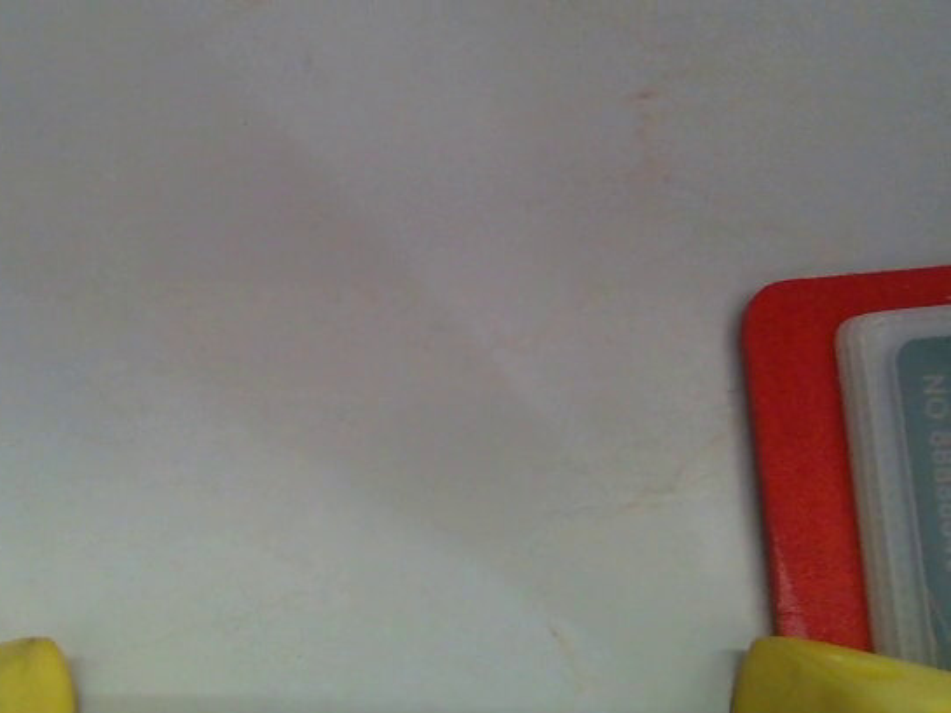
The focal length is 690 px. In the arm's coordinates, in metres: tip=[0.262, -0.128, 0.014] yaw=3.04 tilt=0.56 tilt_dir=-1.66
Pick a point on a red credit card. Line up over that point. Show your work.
Red credit card: pixel (794, 318)
Going straight down, the gripper lands at: (405, 669)
Error right in the picture ≈ 0.055 m
Error up in the picture ≈ 0.048 m
Picture right, in the arm's axes = (cos(yaw), sin(yaw)) = (cos(3.04), sin(3.04)) = (-0.995, 0.101)
Picture up, in the arm's axes = (-sin(yaw), cos(yaw)) = (-0.101, -0.995)
Move = error right · picture right + error up · picture up = 0.055 · (-0.995, 0.101) + 0.048 · (-0.101, -0.995) = (-0.060, -0.042) m
Target = tip + move = (0.262, -0.128) + (-0.060, -0.042) = (0.202, -0.170) m
Distance to move = √((-0.060)² + (-0.042)²) = 0.073 m
Lined up to begin with (within 0.02 m)? 0.073 ≥ 0.02, so no
